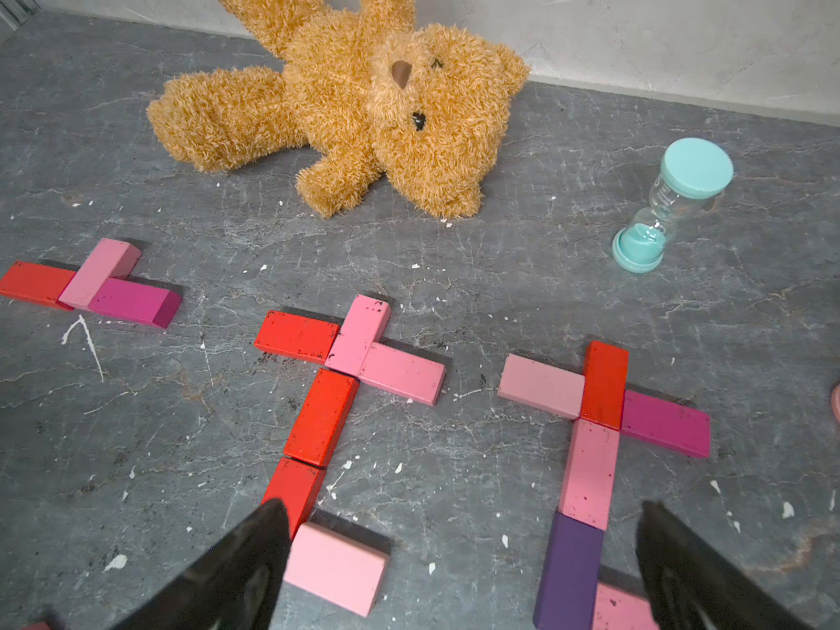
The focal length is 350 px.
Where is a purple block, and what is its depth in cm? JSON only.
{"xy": [568, 583], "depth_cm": 21.4}
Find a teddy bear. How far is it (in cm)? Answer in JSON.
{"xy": [394, 97], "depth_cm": 26.5}
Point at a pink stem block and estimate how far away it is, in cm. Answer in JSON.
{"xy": [114, 256], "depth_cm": 30.8}
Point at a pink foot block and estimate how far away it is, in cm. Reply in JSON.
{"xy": [334, 567], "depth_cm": 21.8}
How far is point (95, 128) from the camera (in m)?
0.39
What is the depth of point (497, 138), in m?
0.30
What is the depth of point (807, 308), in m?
0.30
